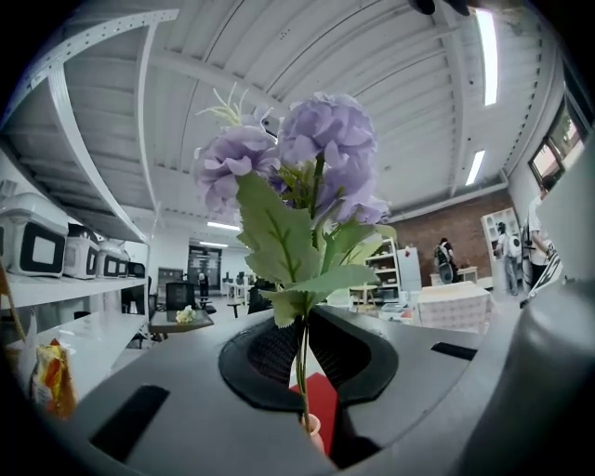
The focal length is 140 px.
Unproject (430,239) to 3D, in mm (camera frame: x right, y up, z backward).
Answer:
(3643, -64, -3108)

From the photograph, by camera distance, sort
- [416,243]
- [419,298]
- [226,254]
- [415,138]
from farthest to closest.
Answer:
[226,254], [416,243], [415,138], [419,298]

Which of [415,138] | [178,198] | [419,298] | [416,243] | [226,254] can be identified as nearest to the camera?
[419,298]

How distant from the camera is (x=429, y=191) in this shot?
2.846 m

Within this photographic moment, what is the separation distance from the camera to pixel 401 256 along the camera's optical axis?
3228 millimetres

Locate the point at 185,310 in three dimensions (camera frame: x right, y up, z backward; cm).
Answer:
(-113.9, -73.2, -106.4)

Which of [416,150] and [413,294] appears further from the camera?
[413,294]

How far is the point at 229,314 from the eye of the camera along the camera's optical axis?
308.7 centimetres

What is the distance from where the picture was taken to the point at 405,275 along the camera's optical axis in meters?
3.054

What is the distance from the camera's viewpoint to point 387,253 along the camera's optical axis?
3.636 meters

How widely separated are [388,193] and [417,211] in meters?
1.215

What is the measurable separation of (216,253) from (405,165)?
18.377ft

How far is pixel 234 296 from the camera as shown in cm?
463.9

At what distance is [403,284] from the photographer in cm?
306.4

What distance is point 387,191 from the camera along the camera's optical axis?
3012mm

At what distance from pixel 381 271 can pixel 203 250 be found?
546.6 cm

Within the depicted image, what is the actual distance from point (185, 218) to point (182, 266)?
5.005ft

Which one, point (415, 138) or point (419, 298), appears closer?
point (419, 298)

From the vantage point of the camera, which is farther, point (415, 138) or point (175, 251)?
point (175, 251)

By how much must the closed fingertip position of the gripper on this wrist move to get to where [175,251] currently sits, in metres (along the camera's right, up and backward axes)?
(-3.882, -0.392, -3.376)

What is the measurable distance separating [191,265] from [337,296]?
14.083ft

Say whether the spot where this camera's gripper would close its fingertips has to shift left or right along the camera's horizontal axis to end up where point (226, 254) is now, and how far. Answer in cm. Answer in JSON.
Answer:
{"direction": "left", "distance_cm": 256.5}

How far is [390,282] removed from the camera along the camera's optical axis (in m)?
3.419

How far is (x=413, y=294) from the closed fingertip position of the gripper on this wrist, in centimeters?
401.7

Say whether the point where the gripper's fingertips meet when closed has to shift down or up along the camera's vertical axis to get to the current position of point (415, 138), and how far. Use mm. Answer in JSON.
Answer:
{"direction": "up", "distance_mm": 1571}

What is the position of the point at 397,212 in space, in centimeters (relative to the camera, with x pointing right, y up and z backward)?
(298.3, 76.4, -381.5)

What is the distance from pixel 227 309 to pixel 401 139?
17.812 ft
